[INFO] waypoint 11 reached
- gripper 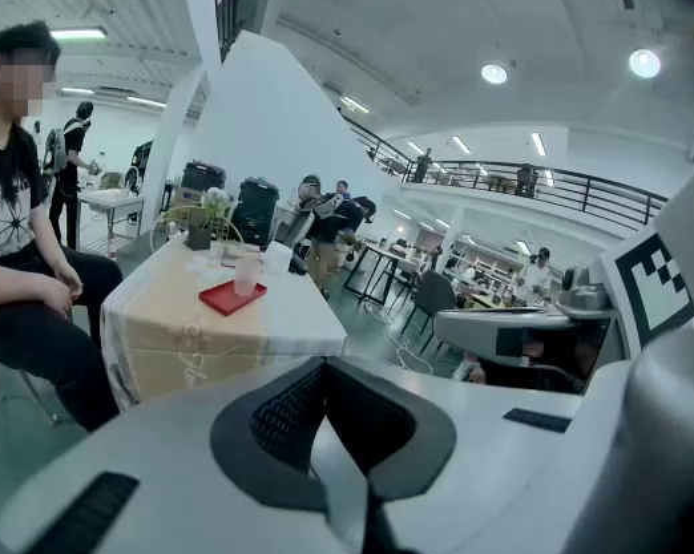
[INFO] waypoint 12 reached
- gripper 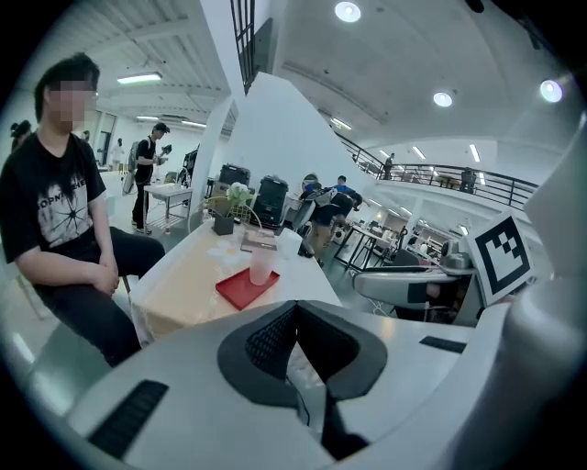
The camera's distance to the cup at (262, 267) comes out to 40 cm.
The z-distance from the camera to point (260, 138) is 281 cm.
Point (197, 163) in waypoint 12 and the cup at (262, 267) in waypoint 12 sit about 267 cm from each other.
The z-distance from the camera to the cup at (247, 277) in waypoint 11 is 52 cm.
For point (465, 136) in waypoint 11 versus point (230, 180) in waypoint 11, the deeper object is point (465, 136) in waypoint 11.
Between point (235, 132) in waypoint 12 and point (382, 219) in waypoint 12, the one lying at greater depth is point (382, 219) in waypoint 12.
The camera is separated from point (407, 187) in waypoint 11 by 553 cm.
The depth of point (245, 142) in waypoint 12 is 275 cm.
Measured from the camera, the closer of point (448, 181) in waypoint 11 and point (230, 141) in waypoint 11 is point (230, 141) in waypoint 11.
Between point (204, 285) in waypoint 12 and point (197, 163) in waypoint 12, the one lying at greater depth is point (197, 163) in waypoint 12.
